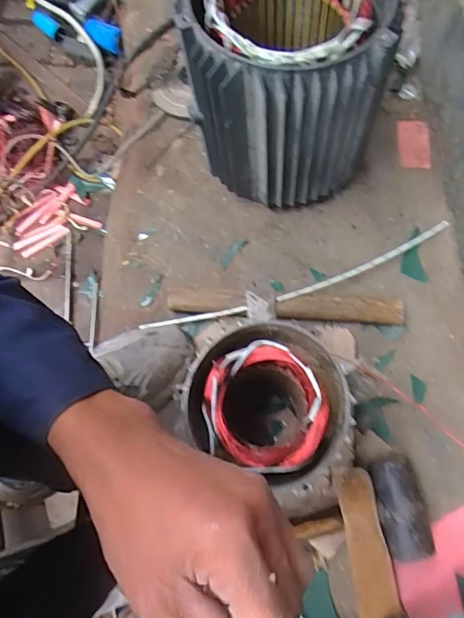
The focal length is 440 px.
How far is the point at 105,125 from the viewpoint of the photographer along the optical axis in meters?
0.92

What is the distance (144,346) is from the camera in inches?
22.46

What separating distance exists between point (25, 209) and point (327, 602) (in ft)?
2.70

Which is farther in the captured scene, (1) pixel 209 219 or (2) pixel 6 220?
(2) pixel 6 220

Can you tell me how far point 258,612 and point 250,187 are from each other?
538 mm

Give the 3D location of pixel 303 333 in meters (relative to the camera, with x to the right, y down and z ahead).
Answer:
(0.071, 0.023, 0.431)

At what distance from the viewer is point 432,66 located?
67.2cm

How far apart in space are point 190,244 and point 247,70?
0.29 m

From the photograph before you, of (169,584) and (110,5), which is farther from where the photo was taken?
(110,5)

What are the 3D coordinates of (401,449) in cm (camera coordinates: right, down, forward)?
(21.7, 17.7, 55.6)

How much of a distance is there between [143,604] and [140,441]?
0.238 feet

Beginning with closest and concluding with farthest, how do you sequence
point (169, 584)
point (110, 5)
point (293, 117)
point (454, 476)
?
point (169, 584)
point (293, 117)
point (454, 476)
point (110, 5)

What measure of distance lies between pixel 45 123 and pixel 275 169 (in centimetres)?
59.3

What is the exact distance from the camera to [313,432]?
0.41 metres

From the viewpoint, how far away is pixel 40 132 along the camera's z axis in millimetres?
875

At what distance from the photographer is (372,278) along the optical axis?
625 millimetres

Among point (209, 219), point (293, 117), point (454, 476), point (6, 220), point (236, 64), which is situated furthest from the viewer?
point (6, 220)

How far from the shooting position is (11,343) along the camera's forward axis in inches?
11.15

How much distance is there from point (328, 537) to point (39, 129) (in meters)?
0.88

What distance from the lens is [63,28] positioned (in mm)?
1044

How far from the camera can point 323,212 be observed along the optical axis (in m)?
0.66

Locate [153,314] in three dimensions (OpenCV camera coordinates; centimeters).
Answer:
(-11.3, 0.6, 64.8)

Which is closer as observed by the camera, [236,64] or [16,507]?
[236,64]
